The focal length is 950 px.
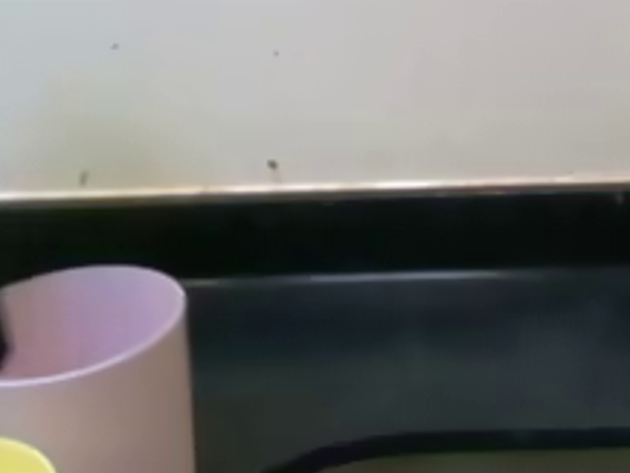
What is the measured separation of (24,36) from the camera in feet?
1.456

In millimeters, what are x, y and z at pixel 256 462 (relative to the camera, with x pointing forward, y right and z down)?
(341, -19, 80)

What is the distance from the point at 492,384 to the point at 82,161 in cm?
21.9

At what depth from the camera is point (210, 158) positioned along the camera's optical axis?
1.472 ft

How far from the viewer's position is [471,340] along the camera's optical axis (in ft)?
1.271

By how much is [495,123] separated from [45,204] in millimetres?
206

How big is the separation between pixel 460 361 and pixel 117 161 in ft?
0.612

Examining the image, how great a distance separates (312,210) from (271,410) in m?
0.103

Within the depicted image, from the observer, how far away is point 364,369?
0.380m

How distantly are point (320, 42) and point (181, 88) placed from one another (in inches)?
2.60

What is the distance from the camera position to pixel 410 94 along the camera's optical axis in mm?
420

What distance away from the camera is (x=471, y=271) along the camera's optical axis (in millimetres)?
431

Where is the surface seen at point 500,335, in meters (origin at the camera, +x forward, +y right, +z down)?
(0.388, 0.078, 0.041)

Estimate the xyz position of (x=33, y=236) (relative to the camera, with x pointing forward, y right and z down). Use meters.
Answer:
(0.464, -0.125, 0.001)

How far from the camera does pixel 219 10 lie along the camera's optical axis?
42.3 centimetres

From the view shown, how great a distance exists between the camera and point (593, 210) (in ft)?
1.334

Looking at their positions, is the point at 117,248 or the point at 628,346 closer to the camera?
the point at 628,346

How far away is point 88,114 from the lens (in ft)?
1.483

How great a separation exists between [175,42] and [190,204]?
0.233 feet
